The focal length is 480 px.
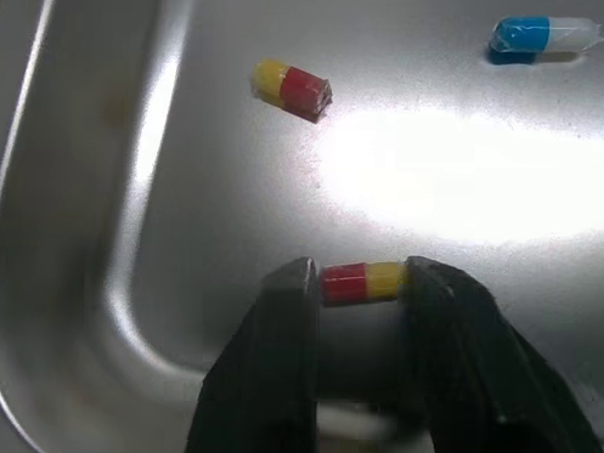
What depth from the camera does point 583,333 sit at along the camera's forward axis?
0.318 ft

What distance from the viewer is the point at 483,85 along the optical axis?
110mm

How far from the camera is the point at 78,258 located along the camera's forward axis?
10.4 cm

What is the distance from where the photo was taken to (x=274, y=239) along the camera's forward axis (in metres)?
0.110

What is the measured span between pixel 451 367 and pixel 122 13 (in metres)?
0.106

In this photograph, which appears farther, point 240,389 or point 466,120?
point 466,120

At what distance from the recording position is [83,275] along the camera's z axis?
0.105m

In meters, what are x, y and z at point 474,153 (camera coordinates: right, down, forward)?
(0.039, -0.016, 0.107)

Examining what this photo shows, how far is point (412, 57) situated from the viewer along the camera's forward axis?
0.114 metres

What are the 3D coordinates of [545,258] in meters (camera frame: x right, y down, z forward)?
(0.052, 0.007, 0.101)

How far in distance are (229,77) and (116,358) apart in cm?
7.0

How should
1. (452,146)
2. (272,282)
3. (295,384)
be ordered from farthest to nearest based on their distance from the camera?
(452,146) → (272,282) → (295,384)

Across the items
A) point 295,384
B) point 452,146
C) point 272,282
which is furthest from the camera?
point 452,146

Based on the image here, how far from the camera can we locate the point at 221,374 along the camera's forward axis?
6.8cm

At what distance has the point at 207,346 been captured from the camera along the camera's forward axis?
4.16 inches

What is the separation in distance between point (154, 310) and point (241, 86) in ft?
0.186

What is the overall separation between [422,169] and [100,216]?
0.073m

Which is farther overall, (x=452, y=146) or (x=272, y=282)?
(x=452, y=146)

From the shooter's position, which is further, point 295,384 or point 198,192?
point 198,192

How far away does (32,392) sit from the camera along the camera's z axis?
8.7cm

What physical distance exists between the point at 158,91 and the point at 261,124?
2.8 cm

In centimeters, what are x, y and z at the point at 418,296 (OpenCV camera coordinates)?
(2.2, 1.3, 8.9)

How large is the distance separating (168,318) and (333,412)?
4.2cm
